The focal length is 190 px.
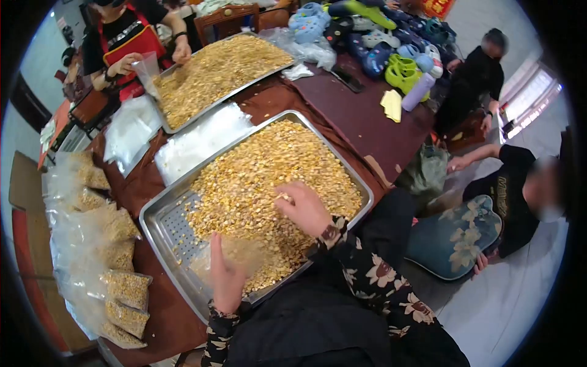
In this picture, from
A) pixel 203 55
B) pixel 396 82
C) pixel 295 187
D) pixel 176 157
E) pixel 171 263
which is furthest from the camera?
pixel 396 82

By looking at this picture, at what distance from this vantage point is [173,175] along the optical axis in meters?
0.489

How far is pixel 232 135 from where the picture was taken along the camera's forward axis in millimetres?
564

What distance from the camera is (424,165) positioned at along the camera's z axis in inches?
40.39

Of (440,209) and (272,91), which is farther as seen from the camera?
(440,209)

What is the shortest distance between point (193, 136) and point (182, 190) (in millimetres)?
175

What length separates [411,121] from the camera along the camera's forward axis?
75.3 centimetres

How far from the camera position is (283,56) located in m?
0.694

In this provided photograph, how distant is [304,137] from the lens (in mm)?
539

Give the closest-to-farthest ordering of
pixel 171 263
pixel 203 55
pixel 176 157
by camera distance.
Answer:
pixel 171 263 < pixel 176 157 < pixel 203 55

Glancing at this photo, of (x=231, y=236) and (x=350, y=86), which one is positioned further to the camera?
(x=350, y=86)

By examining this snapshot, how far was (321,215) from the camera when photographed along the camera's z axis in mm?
317

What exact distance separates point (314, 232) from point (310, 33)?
87.5 centimetres

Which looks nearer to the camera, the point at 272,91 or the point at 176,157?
the point at 176,157

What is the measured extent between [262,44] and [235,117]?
0.358 metres

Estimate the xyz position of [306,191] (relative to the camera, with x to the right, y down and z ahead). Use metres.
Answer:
(0.037, 0.030, 0.344)

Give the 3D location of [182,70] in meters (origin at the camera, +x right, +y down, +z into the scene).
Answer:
(-0.463, -0.466, 0.653)

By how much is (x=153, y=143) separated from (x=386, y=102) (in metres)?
0.946

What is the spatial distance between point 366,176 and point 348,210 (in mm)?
151

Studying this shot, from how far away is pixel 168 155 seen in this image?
50.8cm

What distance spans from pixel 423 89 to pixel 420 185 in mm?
623

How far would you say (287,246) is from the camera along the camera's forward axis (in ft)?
1.419

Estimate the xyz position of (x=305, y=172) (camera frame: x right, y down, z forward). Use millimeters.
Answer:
(50, -6, 484)
